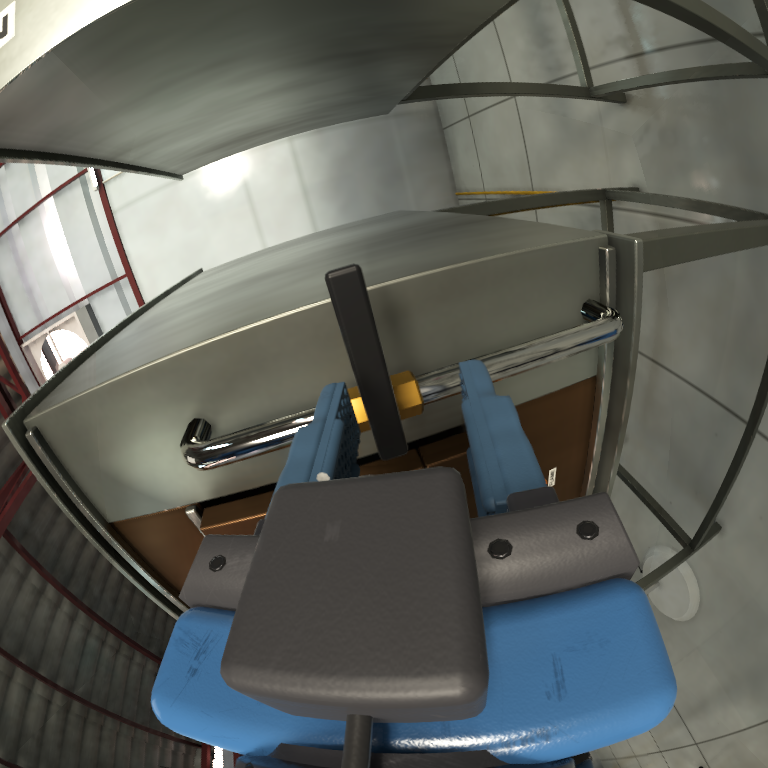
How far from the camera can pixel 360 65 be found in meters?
0.426

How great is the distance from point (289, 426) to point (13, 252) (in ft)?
13.180

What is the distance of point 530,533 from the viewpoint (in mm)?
63

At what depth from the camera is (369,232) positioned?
23.47 inches

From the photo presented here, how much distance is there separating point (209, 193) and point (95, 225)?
111.8 cm

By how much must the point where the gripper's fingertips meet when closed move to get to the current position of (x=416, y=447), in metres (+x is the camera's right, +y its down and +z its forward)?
(0.083, 0.176, 0.882)

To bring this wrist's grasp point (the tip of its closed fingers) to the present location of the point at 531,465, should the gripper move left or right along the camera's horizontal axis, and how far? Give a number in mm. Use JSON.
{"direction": "right", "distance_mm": 29}

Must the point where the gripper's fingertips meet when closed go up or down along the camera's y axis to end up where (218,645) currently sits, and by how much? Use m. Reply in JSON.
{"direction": "down", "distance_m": 0.043}

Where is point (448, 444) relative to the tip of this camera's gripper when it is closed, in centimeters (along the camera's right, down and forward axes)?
(4.9, 4.8, 16.9)

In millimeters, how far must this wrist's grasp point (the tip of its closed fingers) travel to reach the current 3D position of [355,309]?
50

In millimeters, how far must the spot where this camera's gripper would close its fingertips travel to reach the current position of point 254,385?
165

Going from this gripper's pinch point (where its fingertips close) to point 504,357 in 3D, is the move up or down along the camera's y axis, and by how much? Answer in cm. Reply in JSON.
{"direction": "up", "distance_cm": 2.5}

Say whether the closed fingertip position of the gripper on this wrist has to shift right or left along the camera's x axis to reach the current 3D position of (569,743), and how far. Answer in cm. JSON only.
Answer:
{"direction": "right", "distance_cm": 1.6}

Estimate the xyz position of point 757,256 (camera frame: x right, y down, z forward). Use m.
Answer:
(1.079, -0.368, 0.616)

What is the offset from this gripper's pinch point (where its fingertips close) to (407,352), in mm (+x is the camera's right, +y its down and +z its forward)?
(9, -32, 134)

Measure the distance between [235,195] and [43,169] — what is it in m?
2.033

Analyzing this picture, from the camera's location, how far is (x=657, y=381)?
1.244 metres

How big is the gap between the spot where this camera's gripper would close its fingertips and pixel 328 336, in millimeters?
133

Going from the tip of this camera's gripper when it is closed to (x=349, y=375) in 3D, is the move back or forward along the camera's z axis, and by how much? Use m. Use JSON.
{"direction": "forward", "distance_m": 0.133}

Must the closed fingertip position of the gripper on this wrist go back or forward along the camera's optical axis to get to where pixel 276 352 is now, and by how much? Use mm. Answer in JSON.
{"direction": "forward", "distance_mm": 112}
